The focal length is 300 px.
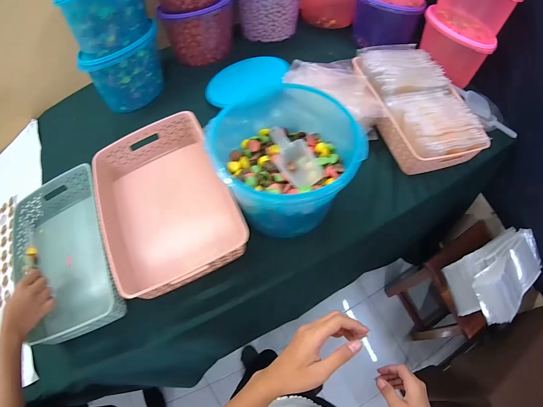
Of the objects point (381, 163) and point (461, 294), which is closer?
point (381, 163)

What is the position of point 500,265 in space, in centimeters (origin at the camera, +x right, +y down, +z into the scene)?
(60.4, 15.5, 60.8)

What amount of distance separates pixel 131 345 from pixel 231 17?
794 millimetres

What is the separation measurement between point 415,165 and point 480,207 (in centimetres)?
58.2

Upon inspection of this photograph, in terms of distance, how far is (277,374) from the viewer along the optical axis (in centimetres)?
26.6

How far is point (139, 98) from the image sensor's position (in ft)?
2.20

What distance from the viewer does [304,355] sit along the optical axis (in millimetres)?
266

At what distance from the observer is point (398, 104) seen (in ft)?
1.82

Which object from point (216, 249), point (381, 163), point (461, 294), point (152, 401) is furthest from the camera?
point (152, 401)

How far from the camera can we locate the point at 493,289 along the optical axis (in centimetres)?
57.6

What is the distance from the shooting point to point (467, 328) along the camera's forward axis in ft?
2.27

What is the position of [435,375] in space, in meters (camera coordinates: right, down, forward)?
(0.560, 0.591, 0.791)

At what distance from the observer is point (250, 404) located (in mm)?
263

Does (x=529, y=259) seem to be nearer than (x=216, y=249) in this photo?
No

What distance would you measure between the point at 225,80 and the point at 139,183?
1.028 ft

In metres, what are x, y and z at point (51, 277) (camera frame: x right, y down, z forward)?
(-0.476, 0.143, 0.497)

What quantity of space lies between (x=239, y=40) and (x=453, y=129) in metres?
0.65

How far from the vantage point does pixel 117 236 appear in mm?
521

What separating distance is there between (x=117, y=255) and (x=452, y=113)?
2.410ft

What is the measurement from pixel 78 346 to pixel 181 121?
19.16 inches

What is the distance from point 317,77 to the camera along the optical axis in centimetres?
59.6

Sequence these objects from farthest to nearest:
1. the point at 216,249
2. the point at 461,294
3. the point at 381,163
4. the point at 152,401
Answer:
the point at 152,401
the point at 461,294
the point at 381,163
the point at 216,249
